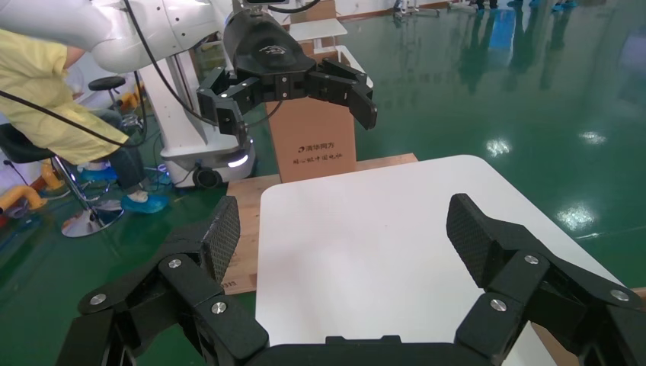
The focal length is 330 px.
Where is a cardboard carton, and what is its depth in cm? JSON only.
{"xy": [314, 143], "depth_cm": 131.6}
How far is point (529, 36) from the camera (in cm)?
363.1
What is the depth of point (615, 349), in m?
0.076
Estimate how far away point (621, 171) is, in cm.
171.8
